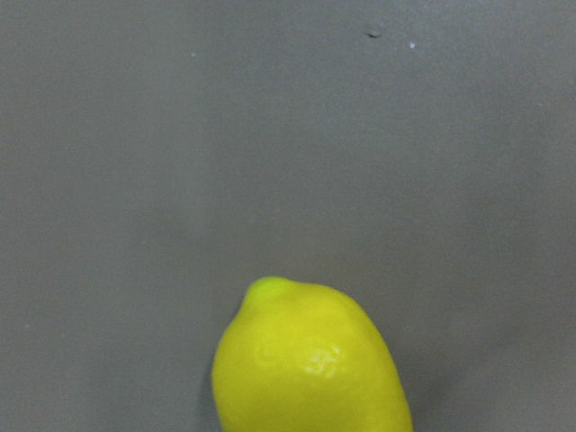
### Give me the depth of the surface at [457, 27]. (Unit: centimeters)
16.4

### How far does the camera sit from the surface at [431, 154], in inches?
6.6

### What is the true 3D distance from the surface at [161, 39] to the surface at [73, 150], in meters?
0.060

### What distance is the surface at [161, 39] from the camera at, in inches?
6.8

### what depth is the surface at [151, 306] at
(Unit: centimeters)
18.2

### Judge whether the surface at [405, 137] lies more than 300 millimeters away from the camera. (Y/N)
N

